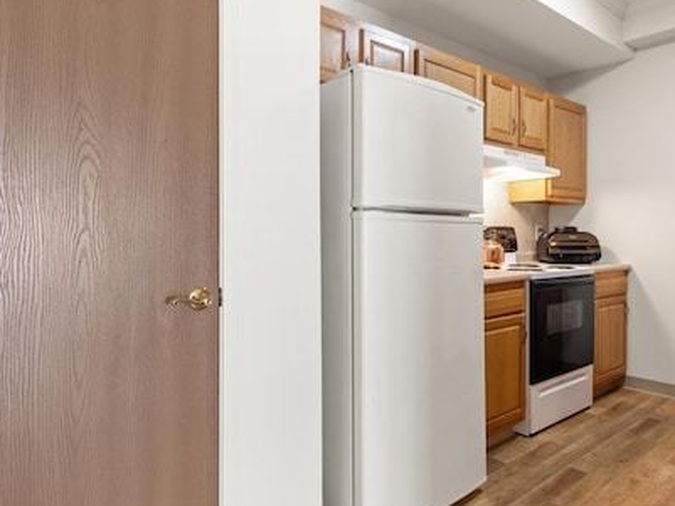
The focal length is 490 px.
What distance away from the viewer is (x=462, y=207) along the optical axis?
2070 millimetres

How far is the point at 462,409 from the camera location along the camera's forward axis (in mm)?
2084

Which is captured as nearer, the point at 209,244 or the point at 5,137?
the point at 5,137

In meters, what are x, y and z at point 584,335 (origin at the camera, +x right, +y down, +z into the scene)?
(1.60, 0.53, 3.15)

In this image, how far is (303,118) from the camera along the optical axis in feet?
5.66

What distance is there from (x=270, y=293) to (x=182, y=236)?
349 mm

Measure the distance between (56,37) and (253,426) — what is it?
4.04 ft

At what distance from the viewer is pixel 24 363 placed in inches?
48.0

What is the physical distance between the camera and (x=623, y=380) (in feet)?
12.1

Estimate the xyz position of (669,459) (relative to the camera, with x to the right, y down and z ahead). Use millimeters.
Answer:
(1688, 1051, 2477)

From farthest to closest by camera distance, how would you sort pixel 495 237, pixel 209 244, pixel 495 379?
1. pixel 495 237
2. pixel 495 379
3. pixel 209 244

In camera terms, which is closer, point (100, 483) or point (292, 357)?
point (100, 483)

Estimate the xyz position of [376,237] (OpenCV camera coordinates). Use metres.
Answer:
(0.14, -0.06, 1.78)

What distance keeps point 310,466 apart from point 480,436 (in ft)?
2.77

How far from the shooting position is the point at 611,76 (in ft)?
12.2

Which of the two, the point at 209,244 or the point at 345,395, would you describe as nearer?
the point at 209,244

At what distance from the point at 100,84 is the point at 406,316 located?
4.11 feet

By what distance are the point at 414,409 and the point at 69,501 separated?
115 centimetres

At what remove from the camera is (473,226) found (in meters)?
2.14

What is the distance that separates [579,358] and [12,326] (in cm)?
305

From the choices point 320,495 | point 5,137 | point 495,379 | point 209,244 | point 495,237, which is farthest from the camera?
point 495,237

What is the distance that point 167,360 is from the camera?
4.70ft

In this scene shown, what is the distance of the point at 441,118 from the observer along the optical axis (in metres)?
1.98
